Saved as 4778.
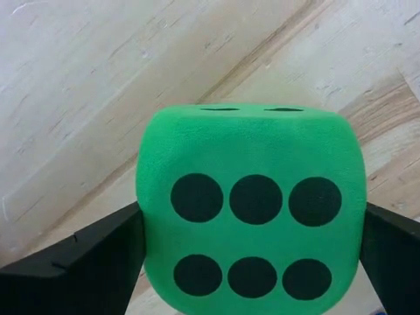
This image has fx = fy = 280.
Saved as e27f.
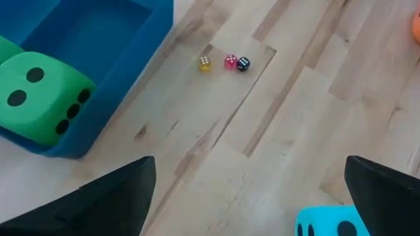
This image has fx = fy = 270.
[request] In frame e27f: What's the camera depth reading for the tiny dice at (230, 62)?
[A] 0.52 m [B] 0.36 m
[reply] [B] 0.36 m
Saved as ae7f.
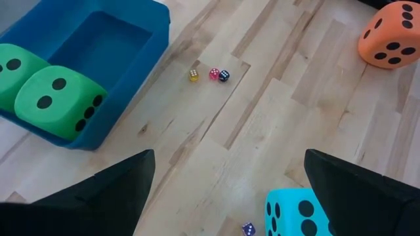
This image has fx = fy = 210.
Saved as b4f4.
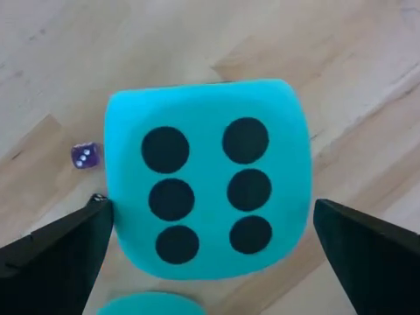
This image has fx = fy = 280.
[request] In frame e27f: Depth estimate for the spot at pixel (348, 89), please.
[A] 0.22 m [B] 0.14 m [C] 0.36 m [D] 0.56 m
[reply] [C] 0.36 m
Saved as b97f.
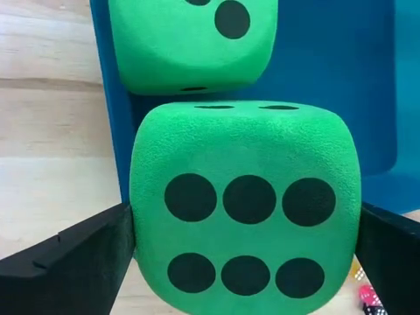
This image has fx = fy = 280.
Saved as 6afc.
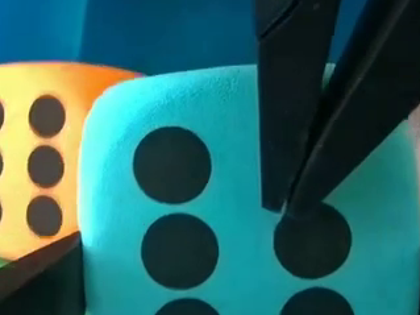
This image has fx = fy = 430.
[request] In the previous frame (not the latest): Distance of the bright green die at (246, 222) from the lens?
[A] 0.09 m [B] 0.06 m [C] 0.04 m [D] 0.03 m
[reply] [A] 0.09 m
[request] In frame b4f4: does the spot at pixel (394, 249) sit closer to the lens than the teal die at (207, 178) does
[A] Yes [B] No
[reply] [A] Yes
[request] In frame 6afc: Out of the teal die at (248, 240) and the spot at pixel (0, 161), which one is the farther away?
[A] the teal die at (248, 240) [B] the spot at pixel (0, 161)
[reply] [B] the spot at pixel (0, 161)
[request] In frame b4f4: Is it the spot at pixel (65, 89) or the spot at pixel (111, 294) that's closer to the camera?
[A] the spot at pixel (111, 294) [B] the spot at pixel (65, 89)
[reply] [B] the spot at pixel (65, 89)
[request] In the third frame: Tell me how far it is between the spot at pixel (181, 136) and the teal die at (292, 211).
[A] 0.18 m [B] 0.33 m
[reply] [A] 0.18 m
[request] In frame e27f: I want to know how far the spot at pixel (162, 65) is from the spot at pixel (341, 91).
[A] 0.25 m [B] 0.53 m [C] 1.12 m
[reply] [A] 0.25 m
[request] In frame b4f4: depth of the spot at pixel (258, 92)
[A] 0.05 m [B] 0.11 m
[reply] [B] 0.11 m
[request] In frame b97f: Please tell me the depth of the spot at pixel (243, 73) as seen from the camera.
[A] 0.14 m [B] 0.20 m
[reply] [A] 0.14 m
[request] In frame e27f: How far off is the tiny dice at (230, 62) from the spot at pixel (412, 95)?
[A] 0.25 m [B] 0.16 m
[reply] [A] 0.25 m
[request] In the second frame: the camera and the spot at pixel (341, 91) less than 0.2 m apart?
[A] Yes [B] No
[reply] [B] No
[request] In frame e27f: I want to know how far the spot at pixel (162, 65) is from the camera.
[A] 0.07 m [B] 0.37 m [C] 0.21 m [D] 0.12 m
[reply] [B] 0.37 m
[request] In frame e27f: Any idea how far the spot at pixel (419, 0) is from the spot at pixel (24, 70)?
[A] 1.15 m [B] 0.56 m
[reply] [B] 0.56 m
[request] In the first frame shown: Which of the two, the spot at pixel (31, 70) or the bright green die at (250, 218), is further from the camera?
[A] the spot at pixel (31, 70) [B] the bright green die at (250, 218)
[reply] [A] the spot at pixel (31, 70)
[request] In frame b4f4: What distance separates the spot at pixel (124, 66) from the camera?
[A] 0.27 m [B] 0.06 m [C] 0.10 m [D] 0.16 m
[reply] [D] 0.16 m
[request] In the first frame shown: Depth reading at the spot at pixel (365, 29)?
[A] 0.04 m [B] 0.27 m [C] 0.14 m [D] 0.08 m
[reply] [C] 0.14 m
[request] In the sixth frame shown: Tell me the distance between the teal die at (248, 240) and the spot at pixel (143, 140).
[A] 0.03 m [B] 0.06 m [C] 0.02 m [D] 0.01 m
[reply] [A] 0.03 m
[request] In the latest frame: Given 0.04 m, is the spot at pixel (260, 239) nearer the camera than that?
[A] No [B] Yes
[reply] [A] No
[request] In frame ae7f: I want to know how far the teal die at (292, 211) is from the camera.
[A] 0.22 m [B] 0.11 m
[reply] [A] 0.22 m
